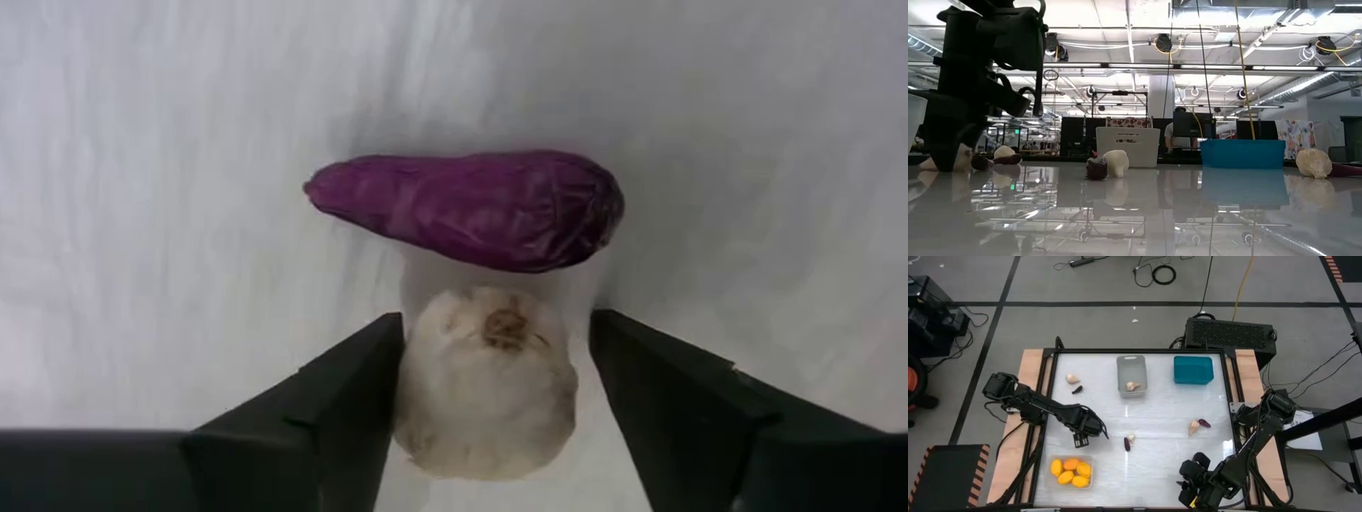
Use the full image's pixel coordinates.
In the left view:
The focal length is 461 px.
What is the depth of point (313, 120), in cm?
9.6
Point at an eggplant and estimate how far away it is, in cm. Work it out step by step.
Pixel: (469, 210)
Endpoints: (338, 219), (622, 208)
Span in pixels = √((622 - 338)² + (219 - 208)²) = 284 px
Physical span ≈ 5.3 cm
Distance from the camera = focal length × physical span / span in pixels = 461 × 5.3 / 284 = 8.6 cm
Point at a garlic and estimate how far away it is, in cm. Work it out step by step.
Pixel: (487, 376)
Endpoints: (479, 480), (494, 285)
Span in pixels = √((494 - 479)² + (480 - 285)²) = 196 px
Physical span ≈ 3.7 cm
Distance from the camera = focal length × physical span / span in pixels = 461 × 3.7 / 196 = 8.7 cm
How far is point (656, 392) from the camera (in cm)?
8.1
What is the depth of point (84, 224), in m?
0.119
